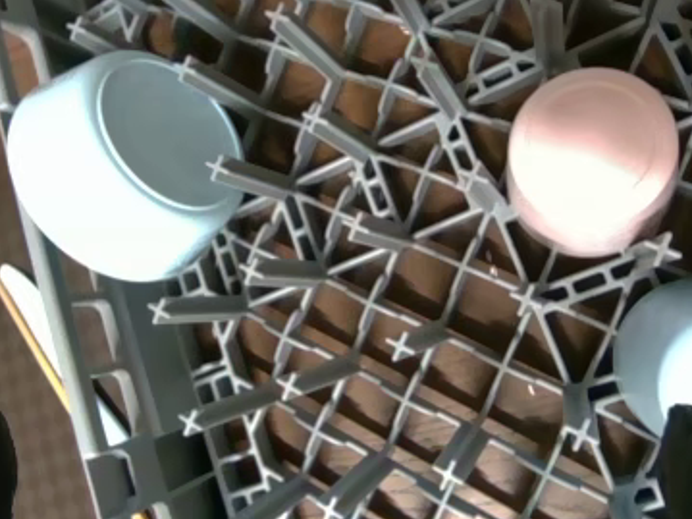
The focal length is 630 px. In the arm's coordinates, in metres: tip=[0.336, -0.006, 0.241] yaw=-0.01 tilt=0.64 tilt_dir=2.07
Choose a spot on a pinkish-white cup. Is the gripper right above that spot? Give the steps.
Pinkish-white cup: at (592, 137)
Where the gripper would land: (503, 354)
Offset right in the image ≈ 0.042 m
Offset up in the image ≈ 0.082 m
Image right, in the arm's axes = (cos(yaw), sin(yaw)) = (cos(-0.01), sin(-0.01)) = (1.000, -0.010)
Image up, in the arm's axes = (-sin(yaw), cos(yaw)) = (0.010, 1.000)
Move = offset right × image right + offset up × image up = 0.042 × (1.000, -0.010) + 0.082 × (0.010, 1.000) = (0.043, 0.082) m
Goal = tip + move = (0.336, -0.006) + (0.043, 0.082) = (0.379, 0.076) m
Distance to move = √(0.043² + 0.082²) = 0.093 m
Lined up (within 0.02 m)? 0.093 ≥ 0.02, so no
